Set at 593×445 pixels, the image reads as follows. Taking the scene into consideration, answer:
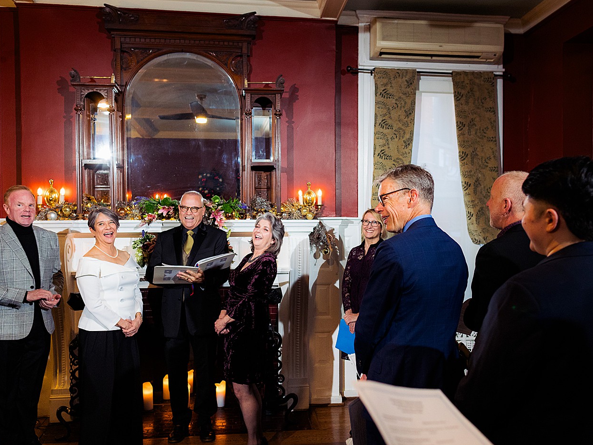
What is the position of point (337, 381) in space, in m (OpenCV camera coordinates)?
(0.39, 1.50, 4.41)

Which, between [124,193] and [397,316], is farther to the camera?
[124,193]

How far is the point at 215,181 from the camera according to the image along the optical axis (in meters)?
4.57

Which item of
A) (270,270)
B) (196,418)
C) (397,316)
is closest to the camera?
(397,316)

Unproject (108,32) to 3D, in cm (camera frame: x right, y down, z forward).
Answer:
(-175, -178, 450)

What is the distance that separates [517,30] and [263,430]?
15.1 feet

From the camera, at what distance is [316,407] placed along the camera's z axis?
427 cm

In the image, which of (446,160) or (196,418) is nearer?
(196,418)

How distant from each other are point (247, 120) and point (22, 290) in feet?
7.85

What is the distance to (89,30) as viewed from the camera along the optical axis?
451cm

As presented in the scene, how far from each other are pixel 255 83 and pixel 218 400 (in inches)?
118

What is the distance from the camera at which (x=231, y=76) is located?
459 centimetres

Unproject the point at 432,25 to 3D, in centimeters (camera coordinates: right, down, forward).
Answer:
(132, -190, 452)

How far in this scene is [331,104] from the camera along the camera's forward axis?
4.70 metres

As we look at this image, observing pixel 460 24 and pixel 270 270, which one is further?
pixel 460 24

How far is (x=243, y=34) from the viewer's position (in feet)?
15.0

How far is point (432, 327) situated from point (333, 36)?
12.0ft

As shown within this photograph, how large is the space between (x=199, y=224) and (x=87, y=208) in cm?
115

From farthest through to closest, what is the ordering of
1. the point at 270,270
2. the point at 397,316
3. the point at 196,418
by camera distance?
the point at 196,418 → the point at 270,270 → the point at 397,316

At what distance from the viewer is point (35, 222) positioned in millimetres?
4042

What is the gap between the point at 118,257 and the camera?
3224 millimetres

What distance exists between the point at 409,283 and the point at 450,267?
191 mm

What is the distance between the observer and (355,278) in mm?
3656
